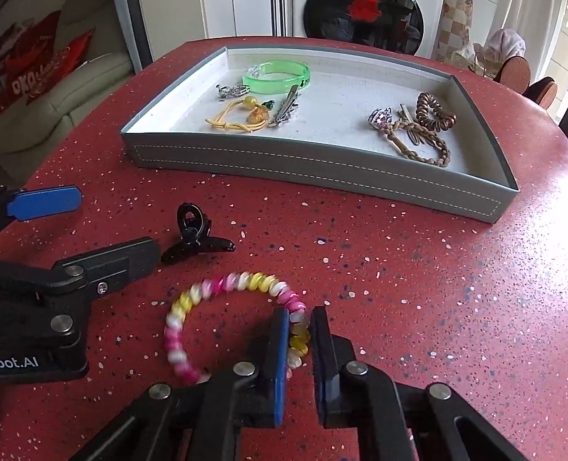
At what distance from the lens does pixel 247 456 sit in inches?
3.55

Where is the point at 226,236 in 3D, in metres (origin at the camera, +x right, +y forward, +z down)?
(-0.034, 0.160, 0.004)

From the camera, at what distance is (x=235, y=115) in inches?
9.24

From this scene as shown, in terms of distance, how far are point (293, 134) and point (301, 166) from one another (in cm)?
5.8

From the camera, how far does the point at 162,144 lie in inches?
6.98

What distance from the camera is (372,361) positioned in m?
0.115

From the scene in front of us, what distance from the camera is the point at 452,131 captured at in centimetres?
22.1

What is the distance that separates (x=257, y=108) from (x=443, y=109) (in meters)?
0.206

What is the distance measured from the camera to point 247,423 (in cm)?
6.2

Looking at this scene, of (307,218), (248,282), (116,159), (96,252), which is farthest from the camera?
(116,159)

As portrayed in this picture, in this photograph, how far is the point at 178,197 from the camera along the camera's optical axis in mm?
182

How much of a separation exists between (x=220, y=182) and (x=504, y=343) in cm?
21.3

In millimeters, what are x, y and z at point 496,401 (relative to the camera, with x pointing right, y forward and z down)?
(113, 91, 90)

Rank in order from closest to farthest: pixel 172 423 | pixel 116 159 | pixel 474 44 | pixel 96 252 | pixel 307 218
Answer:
pixel 172 423 < pixel 96 252 < pixel 307 218 < pixel 116 159 < pixel 474 44

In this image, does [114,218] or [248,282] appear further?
[114,218]

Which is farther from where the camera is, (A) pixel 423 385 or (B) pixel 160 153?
(B) pixel 160 153

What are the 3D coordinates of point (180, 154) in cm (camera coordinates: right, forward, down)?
(-7.5, 18.3, -5.5)

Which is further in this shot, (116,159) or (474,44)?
(474,44)

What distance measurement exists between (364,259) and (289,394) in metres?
0.083

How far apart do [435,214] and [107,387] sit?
0.229 m

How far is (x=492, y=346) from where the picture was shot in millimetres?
110

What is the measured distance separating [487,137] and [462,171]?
4.3 centimetres

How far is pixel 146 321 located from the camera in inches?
5.12
